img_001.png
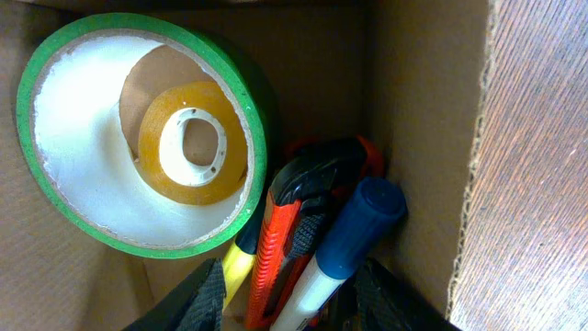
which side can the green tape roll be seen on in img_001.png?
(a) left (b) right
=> a
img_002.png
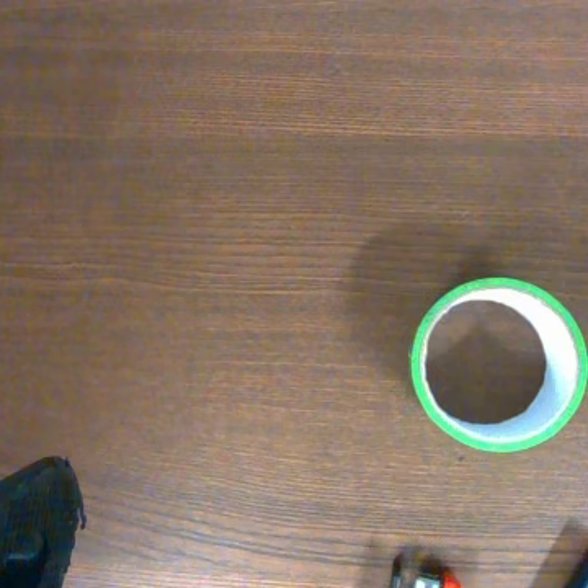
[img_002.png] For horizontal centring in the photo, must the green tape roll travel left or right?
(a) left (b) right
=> a
